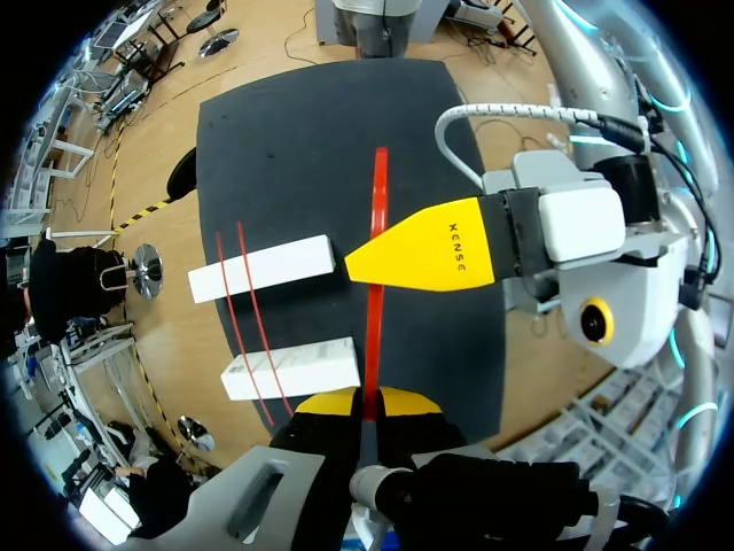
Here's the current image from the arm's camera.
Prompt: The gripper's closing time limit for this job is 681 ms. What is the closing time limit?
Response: 681 ms

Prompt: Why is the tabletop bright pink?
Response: The tabletop isn't pink; it is dark grey or black.

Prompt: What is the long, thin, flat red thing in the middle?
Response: It looks like a red strap or ribbon.

Prompt: How far away from the viewer does pixel (276, 264) sit? (in m)
Response: 0.38 metres

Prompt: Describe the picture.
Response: A fisheye view of a robotics workspace shows robot grippers over a dark table with white boxes, a long red strip and thin red cords, with chairs and equipment around it.

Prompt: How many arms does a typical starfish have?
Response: A typical starfish has five arms.

Prompt: From the camera, how far is pixel (315, 114)? (in m)
Response: 0.45 metres

